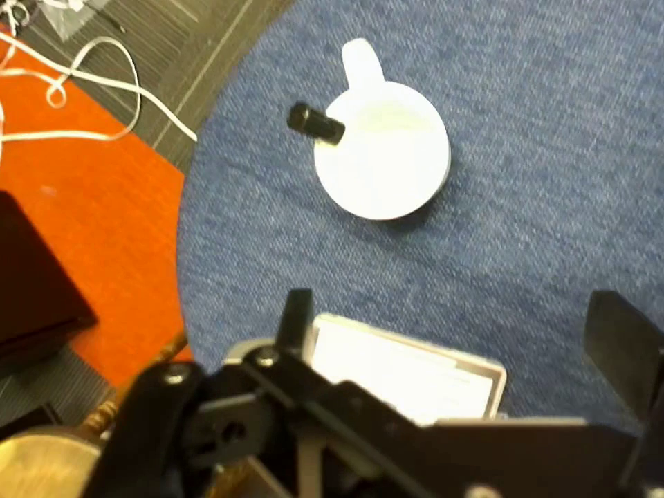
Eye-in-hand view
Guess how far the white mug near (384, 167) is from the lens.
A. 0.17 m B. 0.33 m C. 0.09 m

B

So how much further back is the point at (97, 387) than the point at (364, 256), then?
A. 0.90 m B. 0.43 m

A

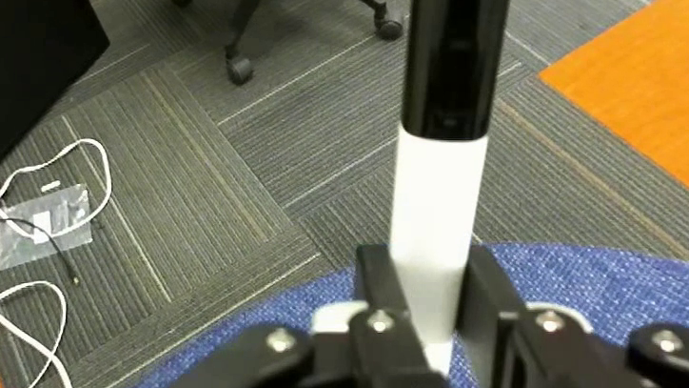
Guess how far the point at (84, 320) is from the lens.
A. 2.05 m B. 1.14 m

B

